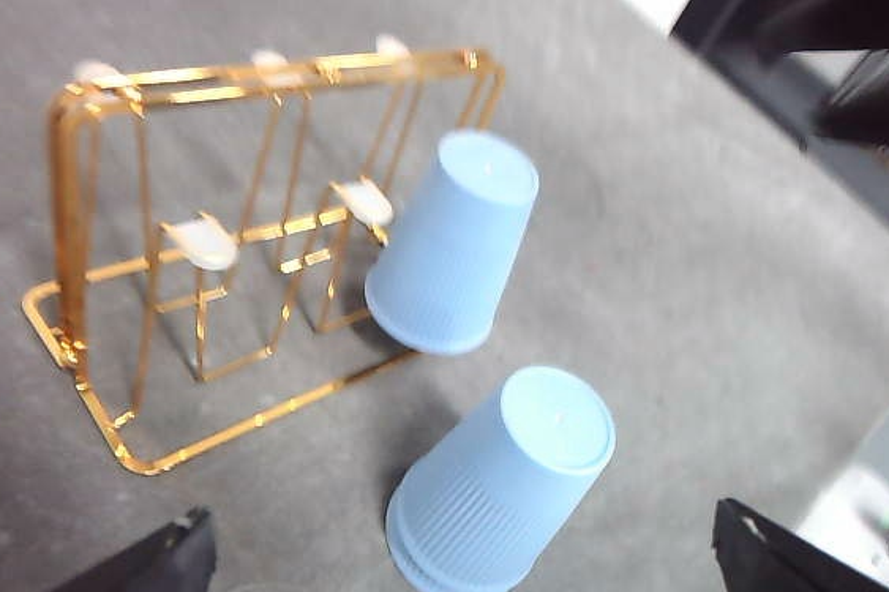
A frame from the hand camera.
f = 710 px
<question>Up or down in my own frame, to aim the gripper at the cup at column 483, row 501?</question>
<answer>Down.</answer>
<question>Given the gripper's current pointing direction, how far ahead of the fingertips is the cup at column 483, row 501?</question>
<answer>16.9 cm.</answer>
